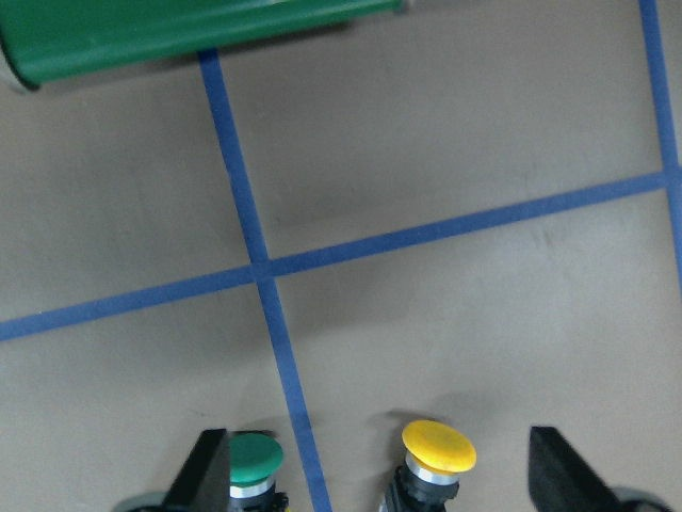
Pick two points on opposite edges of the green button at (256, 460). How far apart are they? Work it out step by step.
Real size ≈ 2.5 cm
Edge pixels: (255, 433), (257, 482)
Apparent size = √((257 − 255)² + (482 − 433)²) = 49 px
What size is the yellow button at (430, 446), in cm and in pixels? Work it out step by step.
Real size ≈ 3.5 cm
Edge pixels: (405, 446), (472, 446)
Apparent size = 472 − 405 = 67 px
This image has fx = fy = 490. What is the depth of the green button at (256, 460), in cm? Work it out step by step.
Depth = focal length × real size ÷ apparent size = 490 × 2.5 ÷ 49 = 25.0 cm
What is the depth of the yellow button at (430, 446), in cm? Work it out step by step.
Depth = focal length × real size ÷ apparent size = 490 × 3.5 ÷ 67 = 25.6 cm
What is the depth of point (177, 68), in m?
0.245
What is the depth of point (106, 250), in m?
0.252
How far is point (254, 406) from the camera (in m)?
0.266
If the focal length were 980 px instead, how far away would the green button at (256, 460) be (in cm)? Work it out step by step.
Depth = focal length × real size ÷ apparent size = 980 × 2.5 ÷ 49 = 50.0 cm
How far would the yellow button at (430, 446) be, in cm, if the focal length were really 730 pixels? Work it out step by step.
Depth = focal length × real size ÷ apparent size = 730 × 3.5 ÷ 67 = 38.1 cm
